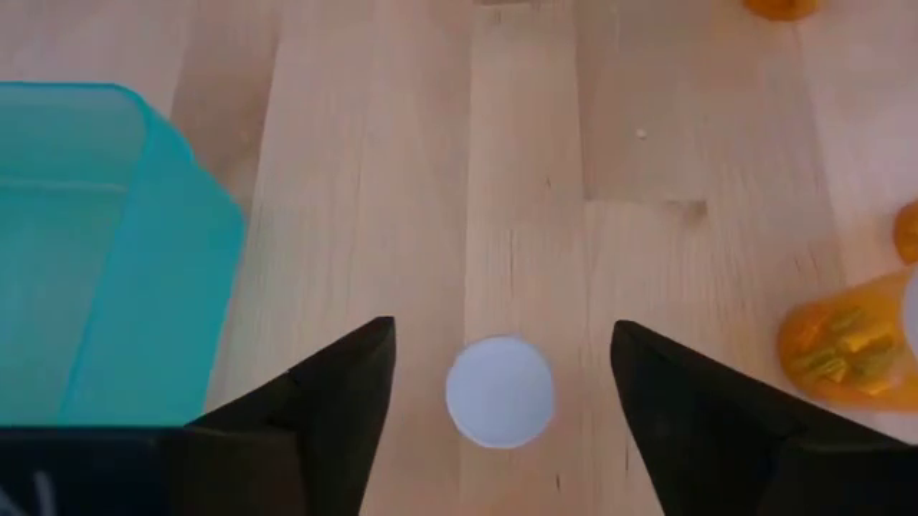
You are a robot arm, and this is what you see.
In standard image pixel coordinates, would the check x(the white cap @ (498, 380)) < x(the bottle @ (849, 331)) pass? Yes.
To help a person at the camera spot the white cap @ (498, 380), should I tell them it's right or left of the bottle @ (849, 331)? Left.
